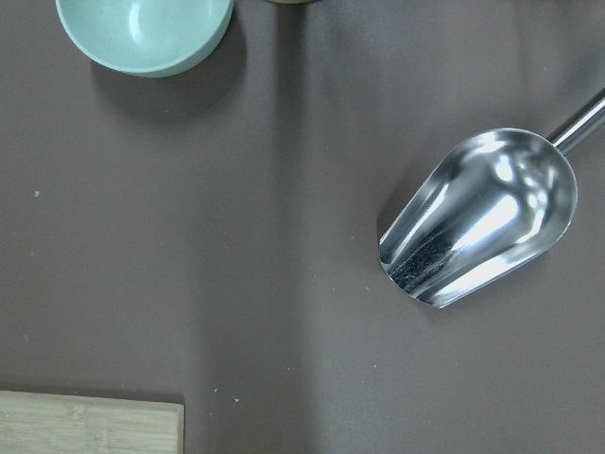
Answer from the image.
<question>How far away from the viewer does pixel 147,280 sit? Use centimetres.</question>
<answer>It's about 37.2 centimeters away.</answer>
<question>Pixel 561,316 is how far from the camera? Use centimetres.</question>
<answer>The camera is 34.5 centimeters from pixel 561,316.</answer>
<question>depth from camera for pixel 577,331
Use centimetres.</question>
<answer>I'd say 34.4 centimeters.</answer>
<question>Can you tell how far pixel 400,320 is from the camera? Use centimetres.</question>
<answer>Around 35.5 centimeters.</answer>
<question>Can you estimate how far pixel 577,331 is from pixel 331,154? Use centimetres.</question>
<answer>About 24.0 centimeters apart.</answer>
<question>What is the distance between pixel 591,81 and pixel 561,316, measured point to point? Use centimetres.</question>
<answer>Approximately 18.7 centimeters.</answer>
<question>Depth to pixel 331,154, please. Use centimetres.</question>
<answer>Maybe 36.1 centimeters.</answer>
